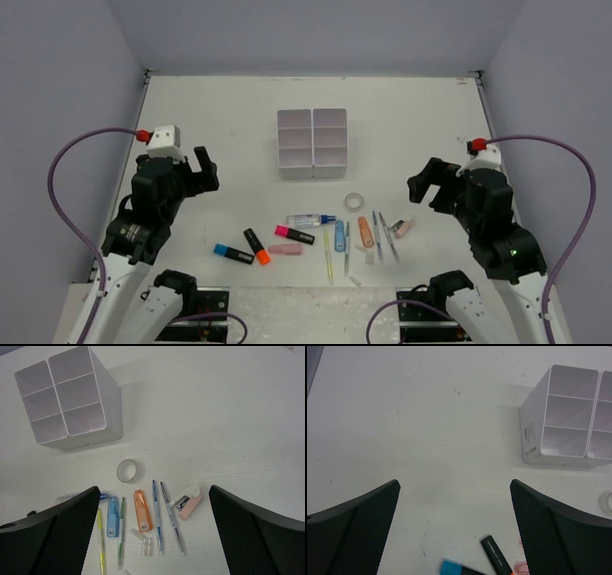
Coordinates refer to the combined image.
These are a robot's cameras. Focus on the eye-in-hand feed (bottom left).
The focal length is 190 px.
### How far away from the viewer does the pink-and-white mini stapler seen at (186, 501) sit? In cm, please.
Roughly 34.3 centimetres.

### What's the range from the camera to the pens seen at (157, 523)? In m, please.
Roughly 0.369 metres.

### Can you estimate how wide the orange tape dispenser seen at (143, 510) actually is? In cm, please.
Roughly 2.6 centimetres.

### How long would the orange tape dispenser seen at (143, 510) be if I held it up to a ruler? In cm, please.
Roughly 8.6 centimetres.

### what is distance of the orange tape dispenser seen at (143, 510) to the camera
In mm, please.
Roughly 377 millimetres.

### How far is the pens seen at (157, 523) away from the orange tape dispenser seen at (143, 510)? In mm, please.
Roughly 37 millimetres.

